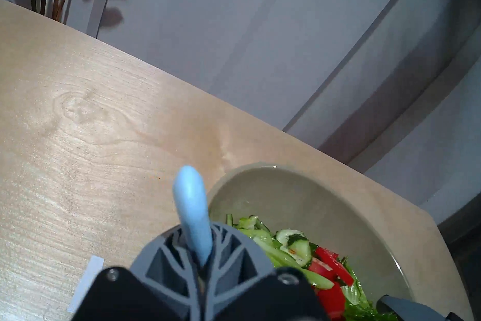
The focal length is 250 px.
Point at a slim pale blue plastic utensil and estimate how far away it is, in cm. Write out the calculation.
Position in the image: (190, 199)
Edges: (180, 219), (208, 214)
Apparent span = √((208 − 180)² + (219 − 214)²) = 28 px
True span ≈ 1.1 cm
Depth = focal length × true span ÷ apparent span = 250 × 1.1 ÷ 28 = 9.8 cm
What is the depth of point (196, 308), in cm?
7.0
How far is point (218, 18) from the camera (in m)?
1.347
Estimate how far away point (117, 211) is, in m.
0.223
